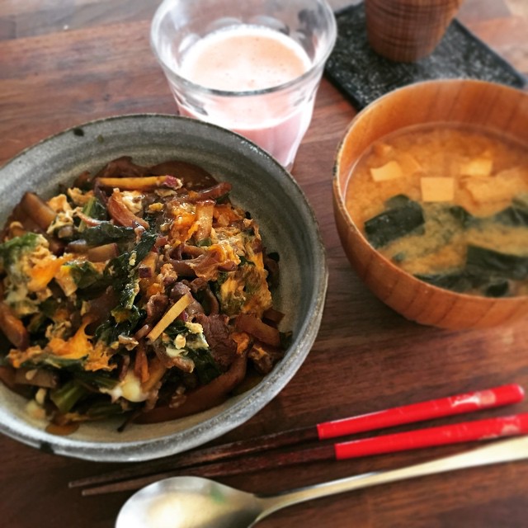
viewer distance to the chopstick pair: 15 inches
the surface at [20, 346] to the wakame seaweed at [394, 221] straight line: 7 inches
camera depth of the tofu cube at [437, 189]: 16 inches
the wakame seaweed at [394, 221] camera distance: 16 inches
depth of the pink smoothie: 18 inches
